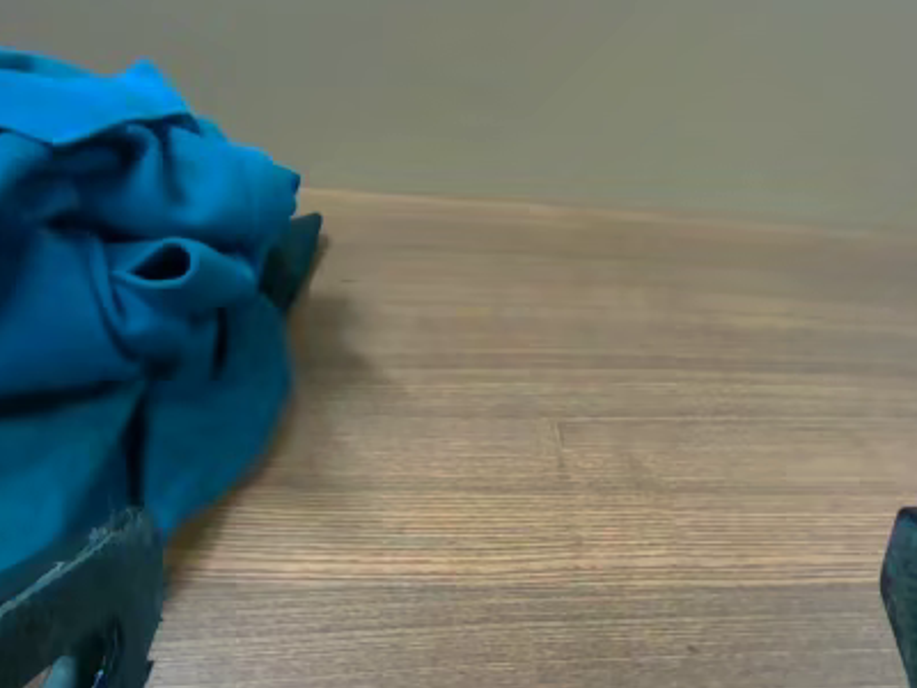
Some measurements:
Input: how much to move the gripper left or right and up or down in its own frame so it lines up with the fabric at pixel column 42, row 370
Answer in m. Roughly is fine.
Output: left: 0.17 meters and down: 0.07 meters
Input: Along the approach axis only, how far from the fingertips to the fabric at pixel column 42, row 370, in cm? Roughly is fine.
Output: 14 centimeters
